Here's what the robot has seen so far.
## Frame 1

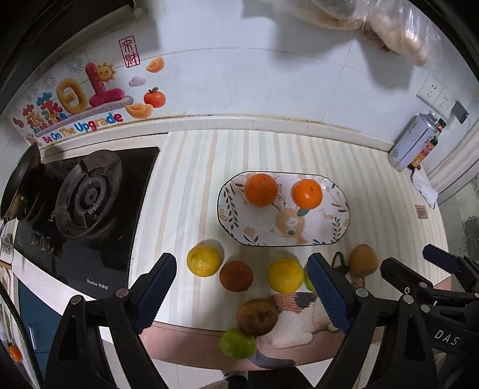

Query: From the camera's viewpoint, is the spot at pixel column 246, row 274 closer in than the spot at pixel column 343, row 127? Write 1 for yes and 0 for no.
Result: 1
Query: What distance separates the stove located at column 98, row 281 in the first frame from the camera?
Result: The distance between the camera and the stove located at column 98, row 281 in the first frame comes out to 28.7cm.
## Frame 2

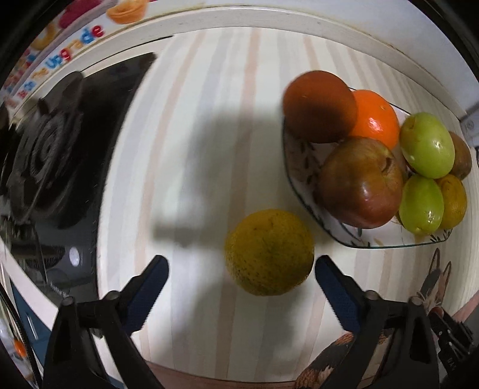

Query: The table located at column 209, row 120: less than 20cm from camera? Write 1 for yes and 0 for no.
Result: 1
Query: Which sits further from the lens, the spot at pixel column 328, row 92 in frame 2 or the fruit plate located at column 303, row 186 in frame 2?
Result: From the camera's viewpoint, the farther of the fruit plate located at column 303, row 186 in frame 2 and the spot at pixel column 328, row 92 in frame 2 is the fruit plate located at column 303, row 186 in frame 2.
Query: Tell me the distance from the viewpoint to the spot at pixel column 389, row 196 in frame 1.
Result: The range from the camera to the spot at pixel column 389, row 196 in frame 1 is 40.5cm.
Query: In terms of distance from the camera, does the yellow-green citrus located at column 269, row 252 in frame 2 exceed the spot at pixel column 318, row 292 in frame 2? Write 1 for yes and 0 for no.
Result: 0
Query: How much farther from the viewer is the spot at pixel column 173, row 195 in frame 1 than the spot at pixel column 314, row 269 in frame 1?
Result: How much farther the spot at pixel column 173, row 195 in frame 1 is than the spot at pixel column 314, row 269 in frame 1 from the camera: 28.7cm.
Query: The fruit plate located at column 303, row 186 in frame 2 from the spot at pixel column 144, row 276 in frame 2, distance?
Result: Measured point to point, the fruit plate located at column 303, row 186 in frame 2 and the spot at pixel column 144, row 276 in frame 2 are 11.9cm apart.
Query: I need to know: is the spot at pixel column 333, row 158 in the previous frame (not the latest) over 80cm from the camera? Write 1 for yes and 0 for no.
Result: 0
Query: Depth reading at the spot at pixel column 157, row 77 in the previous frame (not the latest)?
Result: The z-distance from the camera to the spot at pixel column 157, row 77 in the previous frame (not the latest) is 32.3cm.
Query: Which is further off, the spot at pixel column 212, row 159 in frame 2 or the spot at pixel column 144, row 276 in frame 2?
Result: Checking the spot at pixel column 212, row 159 in frame 2 against the spot at pixel column 144, row 276 in frame 2, the farther from the camera turns out to be the spot at pixel column 212, row 159 in frame 2.
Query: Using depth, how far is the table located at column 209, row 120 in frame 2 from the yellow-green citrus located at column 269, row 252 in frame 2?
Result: The table located at column 209, row 120 in frame 2 and the yellow-green citrus located at column 269, row 252 in frame 2 are 13.8cm apart.
